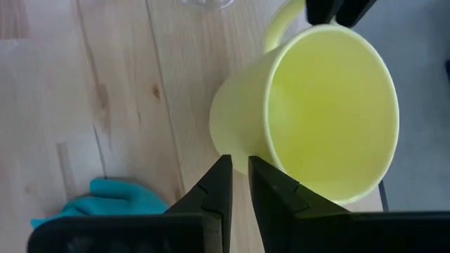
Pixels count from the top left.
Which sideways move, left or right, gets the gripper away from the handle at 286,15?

left

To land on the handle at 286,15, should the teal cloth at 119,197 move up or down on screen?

up

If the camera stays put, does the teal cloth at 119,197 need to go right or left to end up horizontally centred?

right

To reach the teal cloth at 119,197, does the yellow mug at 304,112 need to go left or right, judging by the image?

left

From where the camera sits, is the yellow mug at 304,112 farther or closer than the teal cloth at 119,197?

closer

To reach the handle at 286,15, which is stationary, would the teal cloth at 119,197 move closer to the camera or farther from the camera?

closer

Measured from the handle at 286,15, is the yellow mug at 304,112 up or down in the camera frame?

down

